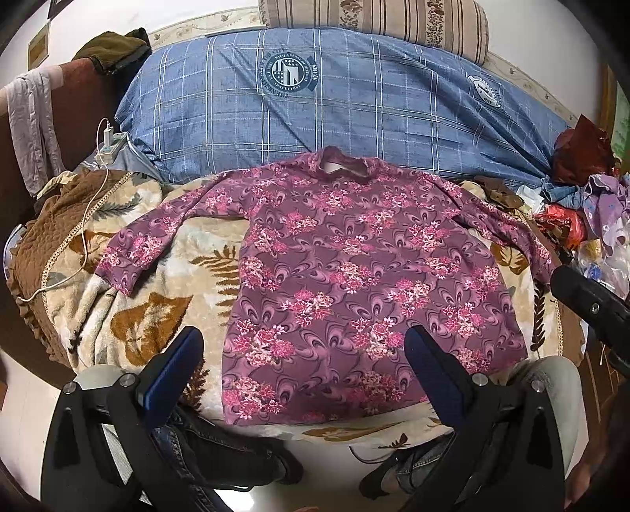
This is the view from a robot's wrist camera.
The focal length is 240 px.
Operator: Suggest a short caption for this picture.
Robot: Laundry laid out, ready for folding
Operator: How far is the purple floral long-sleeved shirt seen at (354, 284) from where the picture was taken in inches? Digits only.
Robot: 13.5
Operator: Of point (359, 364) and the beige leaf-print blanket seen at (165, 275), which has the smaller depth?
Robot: point (359, 364)
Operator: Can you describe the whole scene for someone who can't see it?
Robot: A patterned long-sleeved top is spread flat on a leaf-print blanket, with a large blue plaid cloth-covered bundle behind it. Clothes and bags are piled to the right, and a white cable runs along the left. Dark gripper jaws and a person's legs appear near the bottom.
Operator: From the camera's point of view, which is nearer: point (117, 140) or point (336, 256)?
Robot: point (336, 256)
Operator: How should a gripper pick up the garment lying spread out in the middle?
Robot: Pinch the fabric gently and lift it slowly so it doesn't snag or stretch.
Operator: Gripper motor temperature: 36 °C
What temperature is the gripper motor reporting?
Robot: 36 °C
